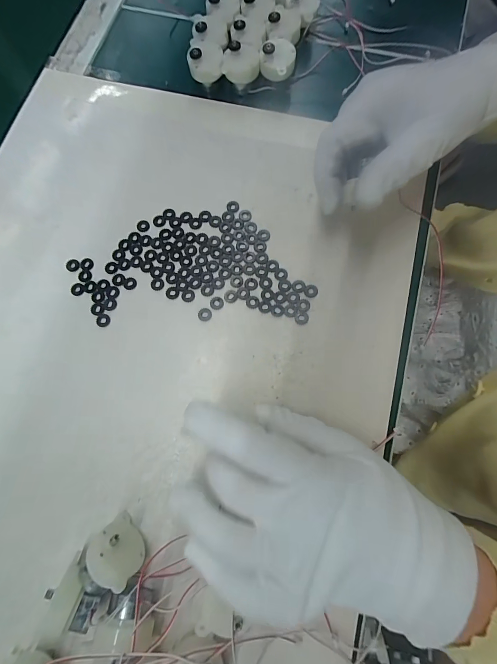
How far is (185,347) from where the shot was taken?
0.770 feet

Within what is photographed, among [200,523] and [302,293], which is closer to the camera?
[200,523]

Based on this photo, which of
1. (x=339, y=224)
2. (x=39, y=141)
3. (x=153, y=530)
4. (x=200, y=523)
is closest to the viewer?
(x=200, y=523)

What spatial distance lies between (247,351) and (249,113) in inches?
8.99

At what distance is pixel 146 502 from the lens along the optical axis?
0.209 m

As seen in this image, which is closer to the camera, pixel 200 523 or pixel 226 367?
pixel 200 523

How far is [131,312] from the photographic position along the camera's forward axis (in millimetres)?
240

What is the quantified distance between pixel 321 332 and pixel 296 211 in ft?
0.352

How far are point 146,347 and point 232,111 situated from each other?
23.6cm

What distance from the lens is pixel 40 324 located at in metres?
0.240

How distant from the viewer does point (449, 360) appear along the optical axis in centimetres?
26.8

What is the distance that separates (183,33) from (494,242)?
36.3 cm

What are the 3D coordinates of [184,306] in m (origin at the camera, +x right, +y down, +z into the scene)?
(-0.051, -0.020, 0.240)

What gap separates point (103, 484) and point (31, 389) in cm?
9.2

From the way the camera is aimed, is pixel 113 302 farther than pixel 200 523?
Yes

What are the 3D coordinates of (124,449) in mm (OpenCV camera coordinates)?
(-90, 85, 218)

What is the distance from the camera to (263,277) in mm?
245

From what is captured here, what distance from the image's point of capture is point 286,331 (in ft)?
0.768

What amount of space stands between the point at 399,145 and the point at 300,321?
12.9 cm

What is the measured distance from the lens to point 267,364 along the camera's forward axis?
23.0 centimetres

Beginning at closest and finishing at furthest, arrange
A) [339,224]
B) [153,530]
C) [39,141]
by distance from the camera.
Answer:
[153,530] < [339,224] < [39,141]

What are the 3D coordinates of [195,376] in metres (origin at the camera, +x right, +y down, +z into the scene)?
(-0.040, 0.034, 0.230)

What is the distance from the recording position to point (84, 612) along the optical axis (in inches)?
6.83
